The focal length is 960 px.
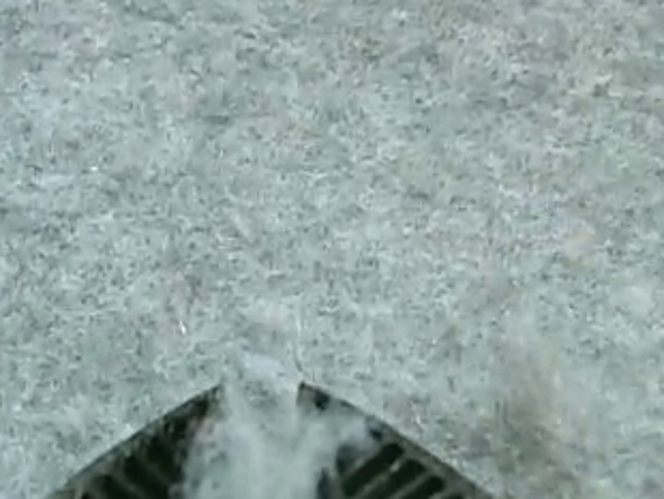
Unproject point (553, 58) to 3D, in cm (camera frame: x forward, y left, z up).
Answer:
(20.9, -4.7, 4.1)

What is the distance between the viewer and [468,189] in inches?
7.73

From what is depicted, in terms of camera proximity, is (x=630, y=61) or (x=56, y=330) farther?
(x=630, y=61)

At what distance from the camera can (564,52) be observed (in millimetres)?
210

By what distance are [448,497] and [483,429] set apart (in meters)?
0.068

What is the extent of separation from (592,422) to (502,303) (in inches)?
1.07

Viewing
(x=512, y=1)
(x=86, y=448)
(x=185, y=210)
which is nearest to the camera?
(x=86, y=448)

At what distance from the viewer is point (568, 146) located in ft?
0.658

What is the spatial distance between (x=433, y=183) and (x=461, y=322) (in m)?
0.030

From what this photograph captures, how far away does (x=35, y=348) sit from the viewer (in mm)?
181

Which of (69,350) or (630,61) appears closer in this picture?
(69,350)

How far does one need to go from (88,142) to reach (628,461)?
12.3 centimetres

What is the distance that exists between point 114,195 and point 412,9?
0.077 meters

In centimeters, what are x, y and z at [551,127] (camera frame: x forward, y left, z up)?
(20.2, -4.5, 2.5)

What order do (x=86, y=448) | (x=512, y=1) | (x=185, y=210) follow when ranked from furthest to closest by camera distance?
(x=512, y=1)
(x=185, y=210)
(x=86, y=448)

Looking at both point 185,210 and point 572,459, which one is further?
point 185,210

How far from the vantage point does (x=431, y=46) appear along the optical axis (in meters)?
0.211

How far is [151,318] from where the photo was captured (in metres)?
0.184

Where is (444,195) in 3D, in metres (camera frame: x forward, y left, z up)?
(0.196, -0.023, 0.011)

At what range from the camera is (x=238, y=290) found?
0.612 ft

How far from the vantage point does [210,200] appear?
19.5 cm

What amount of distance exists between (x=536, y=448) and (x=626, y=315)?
1.26 inches

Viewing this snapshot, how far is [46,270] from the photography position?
18.8cm
